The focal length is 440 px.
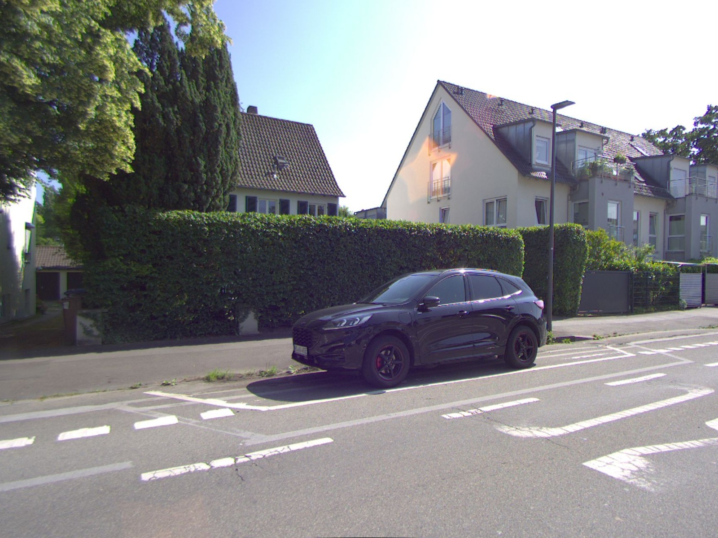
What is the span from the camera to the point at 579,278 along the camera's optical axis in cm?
1594

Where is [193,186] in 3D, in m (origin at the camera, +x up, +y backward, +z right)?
(1.71, -9.63, -3.57)

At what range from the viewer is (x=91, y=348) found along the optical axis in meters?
8.22

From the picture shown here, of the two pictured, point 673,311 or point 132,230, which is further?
point 673,311

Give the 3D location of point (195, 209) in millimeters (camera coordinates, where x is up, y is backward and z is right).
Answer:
(1217, -9528, -3488)

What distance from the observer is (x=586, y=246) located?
18.9m

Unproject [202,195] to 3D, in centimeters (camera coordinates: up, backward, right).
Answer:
(158, -994, -349)

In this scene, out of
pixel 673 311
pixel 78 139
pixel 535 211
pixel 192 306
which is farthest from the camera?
pixel 535 211

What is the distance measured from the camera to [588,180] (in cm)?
2209

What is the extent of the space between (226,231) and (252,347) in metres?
2.54

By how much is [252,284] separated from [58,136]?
446 centimetres

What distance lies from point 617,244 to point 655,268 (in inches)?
168

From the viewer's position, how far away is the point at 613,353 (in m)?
8.20

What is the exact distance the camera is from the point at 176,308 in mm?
9405

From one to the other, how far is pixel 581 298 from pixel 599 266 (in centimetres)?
443

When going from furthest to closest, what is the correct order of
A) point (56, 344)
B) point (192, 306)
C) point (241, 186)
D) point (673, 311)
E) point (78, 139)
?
point (241, 186)
point (673, 311)
point (192, 306)
point (56, 344)
point (78, 139)

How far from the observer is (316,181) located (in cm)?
2588

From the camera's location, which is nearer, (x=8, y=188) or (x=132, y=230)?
(x=132, y=230)

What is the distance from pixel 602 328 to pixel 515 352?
641 centimetres

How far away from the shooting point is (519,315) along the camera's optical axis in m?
7.51

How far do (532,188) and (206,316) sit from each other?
704 inches

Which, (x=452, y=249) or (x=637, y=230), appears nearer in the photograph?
(x=452, y=249)

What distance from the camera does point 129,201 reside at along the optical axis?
358 inches
